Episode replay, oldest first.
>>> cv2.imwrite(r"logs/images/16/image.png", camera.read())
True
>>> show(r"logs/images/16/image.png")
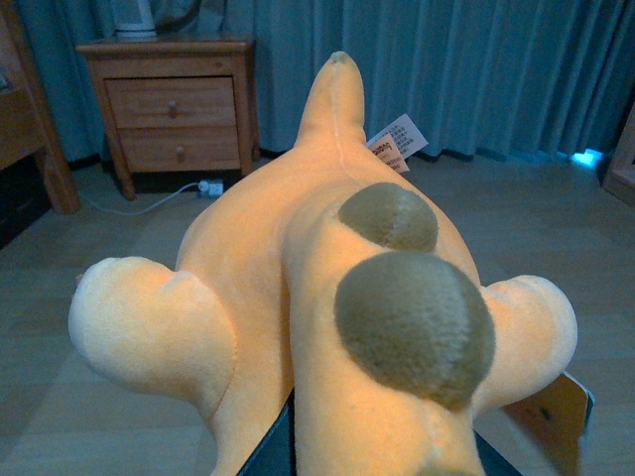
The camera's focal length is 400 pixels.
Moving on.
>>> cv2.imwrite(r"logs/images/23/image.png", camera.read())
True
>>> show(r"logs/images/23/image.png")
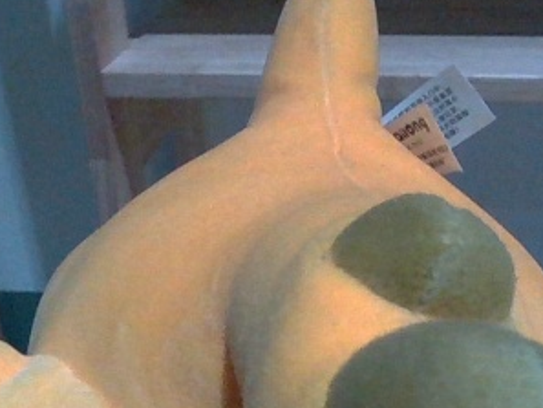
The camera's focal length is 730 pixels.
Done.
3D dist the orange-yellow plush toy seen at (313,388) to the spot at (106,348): 7.0 cm
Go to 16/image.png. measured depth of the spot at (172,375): 11.9 cm
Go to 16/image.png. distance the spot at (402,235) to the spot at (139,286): 9.2 cm
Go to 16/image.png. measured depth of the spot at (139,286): 12.5 cm
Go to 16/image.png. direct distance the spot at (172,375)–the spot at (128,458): 63.1 cm
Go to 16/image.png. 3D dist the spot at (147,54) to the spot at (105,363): 124.8 cm
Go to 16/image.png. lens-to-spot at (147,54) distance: 113.8 cm
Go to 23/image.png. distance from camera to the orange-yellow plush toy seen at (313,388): 6.6 cm
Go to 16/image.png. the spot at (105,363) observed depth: 12.1 cm
